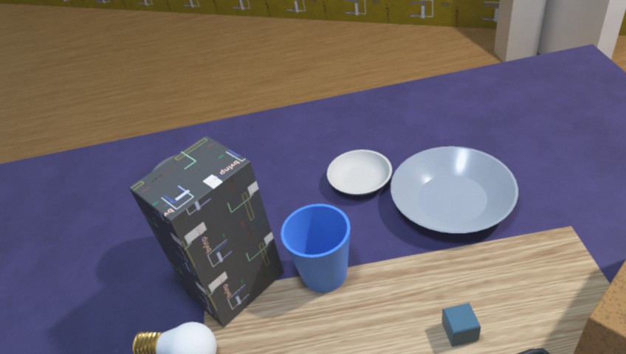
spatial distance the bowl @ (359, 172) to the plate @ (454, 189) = 12.4 centimeters
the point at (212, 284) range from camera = 49.2 centimeters
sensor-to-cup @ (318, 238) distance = 56.5 centimeters
